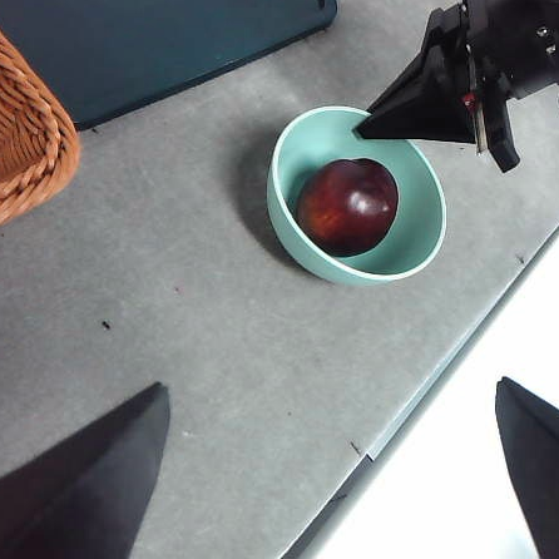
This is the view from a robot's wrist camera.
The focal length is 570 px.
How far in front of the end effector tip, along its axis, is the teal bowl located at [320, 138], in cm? 27.8 centimetres
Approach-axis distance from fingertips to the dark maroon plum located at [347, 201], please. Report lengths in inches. 9.0 inches
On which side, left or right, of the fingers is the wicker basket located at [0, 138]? left
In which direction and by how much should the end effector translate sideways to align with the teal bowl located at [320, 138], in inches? 0.4 inches to the left
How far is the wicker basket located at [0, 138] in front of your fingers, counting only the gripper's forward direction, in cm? 18.2 centimetres
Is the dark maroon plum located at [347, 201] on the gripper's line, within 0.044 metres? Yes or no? yes
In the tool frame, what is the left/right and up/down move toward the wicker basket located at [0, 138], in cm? 16.7 centimetres to the left / 2.8 centimetres up
